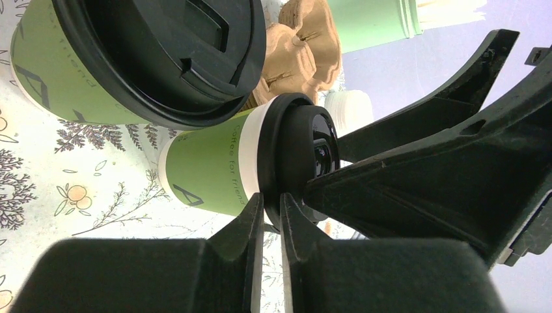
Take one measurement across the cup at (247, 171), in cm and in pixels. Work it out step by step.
Physical size ≈ 12.4 cm
Endpoints: (177, 199), (336, 138)
Apparent size = √((336 - 177)² + (199 - 138)²) = 170 px
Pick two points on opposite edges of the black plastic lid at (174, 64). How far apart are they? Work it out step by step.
Physical size ≈ 6.9 cm
Endpoints: (84, 64), (263, 64)
Apparent size = 263 - 84 = 179 px
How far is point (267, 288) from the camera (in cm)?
32.6
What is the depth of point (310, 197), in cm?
13.6
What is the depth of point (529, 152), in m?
0.086
